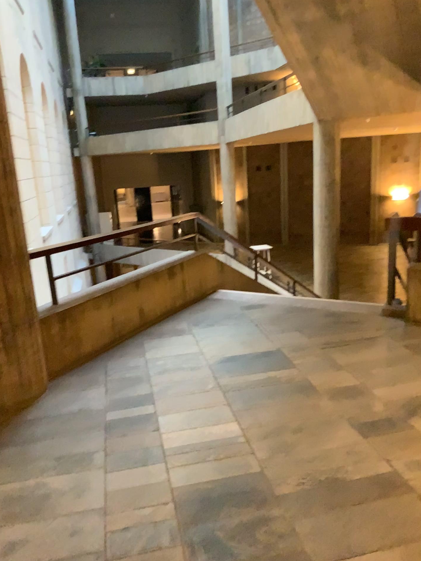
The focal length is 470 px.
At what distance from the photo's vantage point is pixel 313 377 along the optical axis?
3254 mm

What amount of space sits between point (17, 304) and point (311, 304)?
2.97 m

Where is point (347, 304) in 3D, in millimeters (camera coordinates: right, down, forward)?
(1406, 251, 4848)

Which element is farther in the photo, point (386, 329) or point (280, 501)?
point (386, 329)

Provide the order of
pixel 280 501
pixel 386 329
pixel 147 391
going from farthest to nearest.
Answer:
pixel 386 329, pixel 147 391, pixel 280 501

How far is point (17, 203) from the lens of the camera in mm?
2974

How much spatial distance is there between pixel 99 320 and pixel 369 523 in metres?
2.61

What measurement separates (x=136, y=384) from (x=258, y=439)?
1057 millimetres

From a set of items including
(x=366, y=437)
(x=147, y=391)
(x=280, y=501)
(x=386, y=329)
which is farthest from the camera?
(x=386, y=329)

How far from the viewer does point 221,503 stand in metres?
2.11

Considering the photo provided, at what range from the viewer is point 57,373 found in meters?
3.47

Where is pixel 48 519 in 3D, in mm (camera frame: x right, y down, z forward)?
(-708, 1043, 2065)

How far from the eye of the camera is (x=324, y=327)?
4216 millimetres

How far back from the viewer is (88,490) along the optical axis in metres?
2.24

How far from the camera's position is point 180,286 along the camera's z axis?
4.94m

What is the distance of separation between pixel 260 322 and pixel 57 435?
2219 millimetres

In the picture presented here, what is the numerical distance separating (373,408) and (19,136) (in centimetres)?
341

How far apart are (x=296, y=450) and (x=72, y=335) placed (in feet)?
6.48

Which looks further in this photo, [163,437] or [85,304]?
[85,304]

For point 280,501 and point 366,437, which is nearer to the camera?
point 280,501

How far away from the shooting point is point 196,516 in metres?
2.04

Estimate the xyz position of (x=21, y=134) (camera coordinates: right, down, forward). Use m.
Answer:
(-1.62, -1.25, 4.01)

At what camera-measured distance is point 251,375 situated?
132 inches
